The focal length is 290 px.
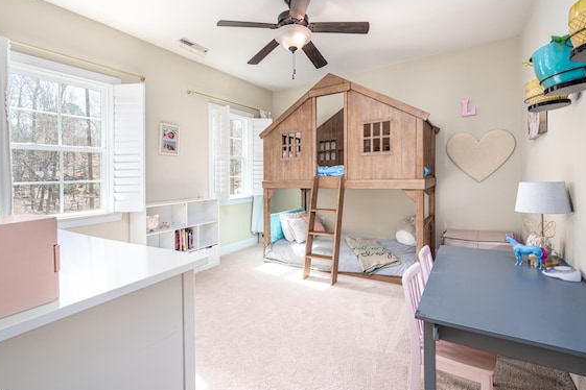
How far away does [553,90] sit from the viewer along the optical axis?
1221mm

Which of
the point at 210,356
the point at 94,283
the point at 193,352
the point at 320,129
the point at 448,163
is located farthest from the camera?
the point at 320,129

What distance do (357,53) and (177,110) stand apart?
7.96ft

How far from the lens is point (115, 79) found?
317 centimetres

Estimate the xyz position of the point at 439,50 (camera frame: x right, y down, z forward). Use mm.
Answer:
(1854, -1829, 3618)

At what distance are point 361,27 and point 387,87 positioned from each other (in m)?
2.03

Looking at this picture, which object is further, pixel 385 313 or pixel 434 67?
pixel 434 67

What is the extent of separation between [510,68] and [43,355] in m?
4.52

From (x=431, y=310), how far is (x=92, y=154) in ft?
11.3

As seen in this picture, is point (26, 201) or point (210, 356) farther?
point (26, 201)

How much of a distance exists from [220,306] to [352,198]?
2592mm

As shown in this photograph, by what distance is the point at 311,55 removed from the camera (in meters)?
2.82

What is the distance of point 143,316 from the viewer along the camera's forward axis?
100 centimetres

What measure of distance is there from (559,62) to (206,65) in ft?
13.1

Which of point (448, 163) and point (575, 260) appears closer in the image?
point (575, 260)

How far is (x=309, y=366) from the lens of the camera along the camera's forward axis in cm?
187

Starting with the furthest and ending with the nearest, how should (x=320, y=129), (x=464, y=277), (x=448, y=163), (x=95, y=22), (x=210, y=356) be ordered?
(x=320, y=129) → (x=448, y=163) → (x=95, y=22) → (x=210, y=356) → (x=464, y=277)

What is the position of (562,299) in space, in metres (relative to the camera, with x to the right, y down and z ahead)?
(1.13, 0.44, 1.18)

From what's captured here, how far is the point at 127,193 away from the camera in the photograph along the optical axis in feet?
10.4

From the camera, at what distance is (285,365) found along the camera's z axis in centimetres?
189

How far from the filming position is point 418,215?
3.02 meters

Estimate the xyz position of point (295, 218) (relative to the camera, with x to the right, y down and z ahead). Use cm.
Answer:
(4, 34, 419)

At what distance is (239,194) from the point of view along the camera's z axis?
4921mm
